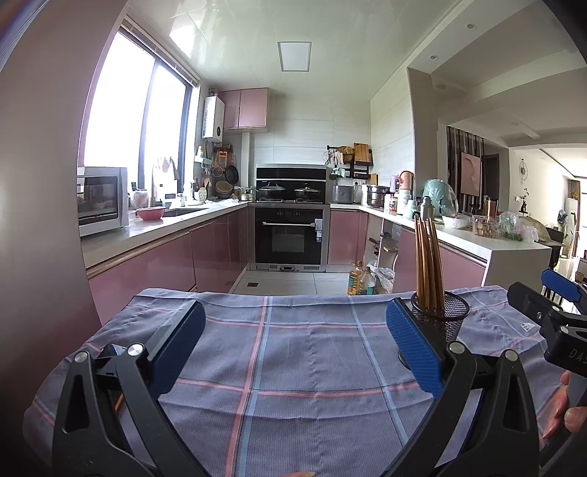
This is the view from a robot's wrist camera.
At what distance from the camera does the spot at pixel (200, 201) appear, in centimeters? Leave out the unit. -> 222.2
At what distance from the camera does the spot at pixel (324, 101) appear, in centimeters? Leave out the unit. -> 268.6
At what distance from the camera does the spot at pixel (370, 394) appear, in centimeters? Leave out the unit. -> 21.4
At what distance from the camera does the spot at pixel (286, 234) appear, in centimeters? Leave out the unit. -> 251.5
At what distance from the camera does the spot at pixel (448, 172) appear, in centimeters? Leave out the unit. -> 288.0
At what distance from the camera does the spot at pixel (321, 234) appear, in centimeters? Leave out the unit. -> 249.4
